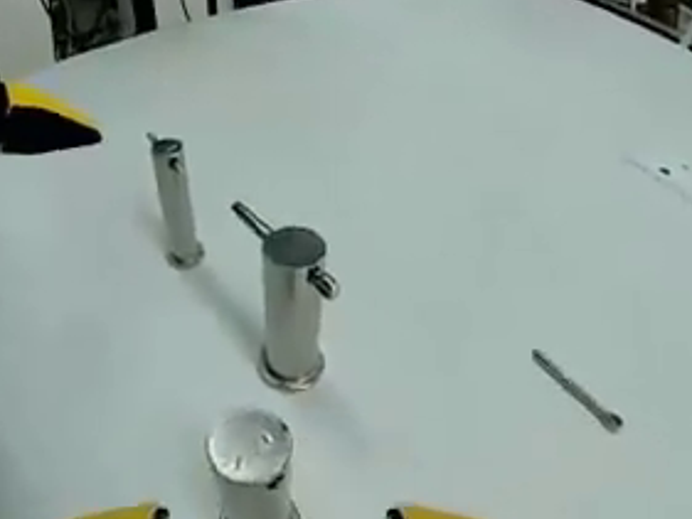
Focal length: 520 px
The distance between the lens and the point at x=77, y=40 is 211 cm.
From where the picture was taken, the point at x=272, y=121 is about 35 cm away.
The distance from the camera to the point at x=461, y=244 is 27 cm.
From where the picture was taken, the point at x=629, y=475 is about 18 cm away.
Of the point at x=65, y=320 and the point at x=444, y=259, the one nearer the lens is the point at x=65, y=320.
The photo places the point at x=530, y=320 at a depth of 23 cm.
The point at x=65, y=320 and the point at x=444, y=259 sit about 18 cm from each other.
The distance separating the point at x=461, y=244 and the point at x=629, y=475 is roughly 14 cm.
